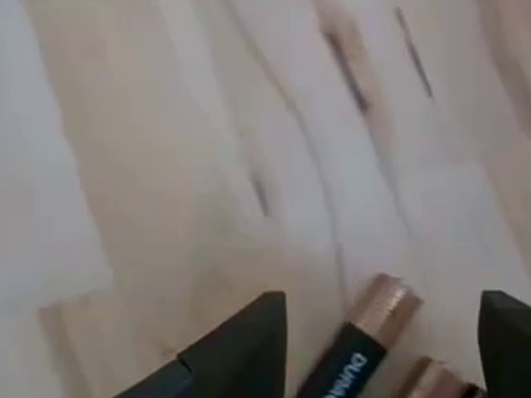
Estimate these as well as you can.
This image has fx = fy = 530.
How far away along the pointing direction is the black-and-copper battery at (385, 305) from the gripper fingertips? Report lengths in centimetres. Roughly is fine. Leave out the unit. 3
